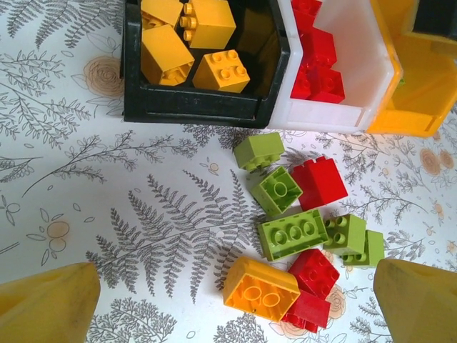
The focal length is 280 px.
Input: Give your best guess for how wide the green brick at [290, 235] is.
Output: ~32mm
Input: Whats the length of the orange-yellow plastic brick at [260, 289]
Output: ~53mm
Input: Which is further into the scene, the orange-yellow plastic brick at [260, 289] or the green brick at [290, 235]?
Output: the green brick
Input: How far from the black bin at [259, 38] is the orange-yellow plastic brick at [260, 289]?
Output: ~204mm
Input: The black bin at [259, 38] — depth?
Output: ~238mm
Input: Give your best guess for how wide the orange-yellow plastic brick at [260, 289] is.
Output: ~37mm
